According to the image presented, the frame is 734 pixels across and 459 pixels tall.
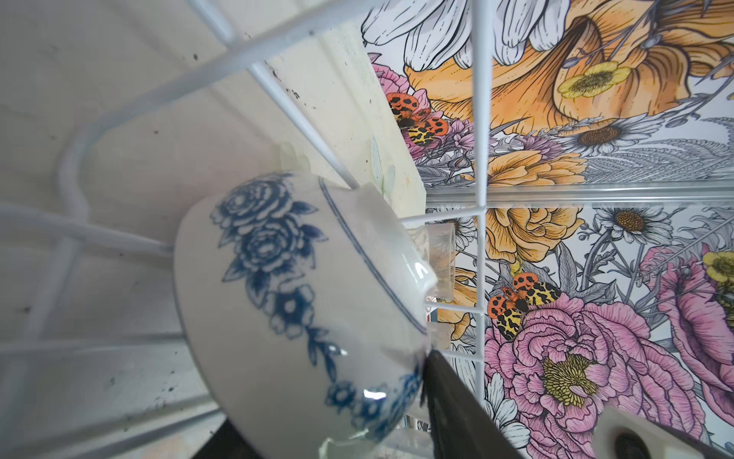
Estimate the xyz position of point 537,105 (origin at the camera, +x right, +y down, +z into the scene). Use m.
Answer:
(0.257, -0.153, 0.366)

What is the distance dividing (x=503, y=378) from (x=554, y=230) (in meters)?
0.338

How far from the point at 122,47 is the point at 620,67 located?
0.451 metres

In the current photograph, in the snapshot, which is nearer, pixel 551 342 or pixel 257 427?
pixel 257 427

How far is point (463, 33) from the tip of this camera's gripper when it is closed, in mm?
323

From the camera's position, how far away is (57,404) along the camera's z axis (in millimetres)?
75

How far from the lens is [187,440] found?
0.109 m

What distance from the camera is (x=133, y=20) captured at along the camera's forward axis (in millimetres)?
91

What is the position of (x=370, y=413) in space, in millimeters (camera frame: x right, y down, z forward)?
(3, 47, 67)

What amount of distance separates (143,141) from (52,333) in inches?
2.45

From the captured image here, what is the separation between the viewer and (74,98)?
0.256 ft

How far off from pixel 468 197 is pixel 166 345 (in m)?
0.686

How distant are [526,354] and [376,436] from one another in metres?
0.663

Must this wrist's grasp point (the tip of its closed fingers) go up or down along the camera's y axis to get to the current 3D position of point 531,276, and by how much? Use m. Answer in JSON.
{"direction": "down", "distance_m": 0.071}

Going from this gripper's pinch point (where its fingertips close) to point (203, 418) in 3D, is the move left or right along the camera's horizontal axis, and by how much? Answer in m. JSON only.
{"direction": "left", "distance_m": 0.069}

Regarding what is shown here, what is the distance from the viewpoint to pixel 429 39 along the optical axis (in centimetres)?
28.9

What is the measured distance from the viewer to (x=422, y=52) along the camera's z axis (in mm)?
306

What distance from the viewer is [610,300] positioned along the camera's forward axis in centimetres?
53.6

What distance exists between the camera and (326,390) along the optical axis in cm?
6.2

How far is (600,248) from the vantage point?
56.1cm

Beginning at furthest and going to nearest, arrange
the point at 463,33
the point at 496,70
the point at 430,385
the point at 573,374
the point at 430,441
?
1. the point at 573,374
2. the point at 496,70
3. the point at 463,33
4. the point at 430,441
5. the point at 430,385

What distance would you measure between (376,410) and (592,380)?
0.701 metres

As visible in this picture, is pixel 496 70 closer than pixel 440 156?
Yes

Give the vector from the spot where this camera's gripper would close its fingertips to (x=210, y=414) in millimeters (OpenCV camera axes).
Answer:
(-67, 33, 25)

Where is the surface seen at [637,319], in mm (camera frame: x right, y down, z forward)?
(560, 183, 513)

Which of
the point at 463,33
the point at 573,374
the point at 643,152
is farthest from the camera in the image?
the point at 573,374

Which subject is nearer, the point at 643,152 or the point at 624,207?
the point at 643,152
